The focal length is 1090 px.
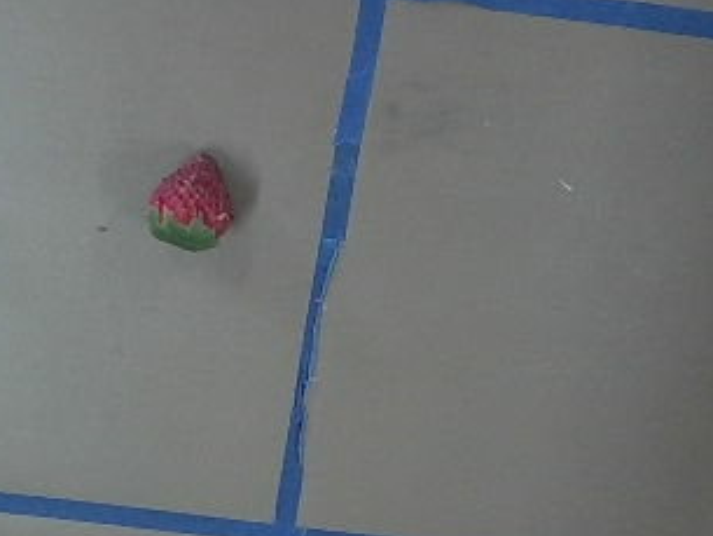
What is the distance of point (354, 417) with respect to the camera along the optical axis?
0.458 meters

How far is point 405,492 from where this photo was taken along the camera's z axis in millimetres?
470

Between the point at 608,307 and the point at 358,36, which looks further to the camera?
the point at 608,307

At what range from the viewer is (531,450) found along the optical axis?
0.470 meters

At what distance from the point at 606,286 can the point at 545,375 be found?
4.4 cm

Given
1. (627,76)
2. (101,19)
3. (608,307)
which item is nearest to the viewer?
(101,19)

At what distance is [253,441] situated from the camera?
1.498ft

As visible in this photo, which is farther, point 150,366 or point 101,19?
point 150,366

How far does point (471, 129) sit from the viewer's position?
425mm

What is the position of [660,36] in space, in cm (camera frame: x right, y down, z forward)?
(11.3, -8.7, 42.2)

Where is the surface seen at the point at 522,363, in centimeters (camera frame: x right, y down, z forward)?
(6.8, 3.9, 45.7)

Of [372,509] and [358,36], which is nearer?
[358,36]

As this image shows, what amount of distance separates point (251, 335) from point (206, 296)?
2.5 cm

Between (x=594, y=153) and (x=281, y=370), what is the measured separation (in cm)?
15.1

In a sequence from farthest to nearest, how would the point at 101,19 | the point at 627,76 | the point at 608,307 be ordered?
the point at 608,307
the point at 627,76
the point at 101,19

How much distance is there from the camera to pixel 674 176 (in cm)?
43.9

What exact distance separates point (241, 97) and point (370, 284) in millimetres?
91

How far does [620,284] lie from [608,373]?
0.039 m

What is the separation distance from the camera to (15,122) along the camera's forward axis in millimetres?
407

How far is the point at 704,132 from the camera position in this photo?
0.435 m

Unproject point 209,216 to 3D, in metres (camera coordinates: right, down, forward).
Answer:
(-0.054, -0.019, 0.397)

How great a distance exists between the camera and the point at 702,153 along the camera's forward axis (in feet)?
1.435

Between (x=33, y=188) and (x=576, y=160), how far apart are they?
8.34 inches
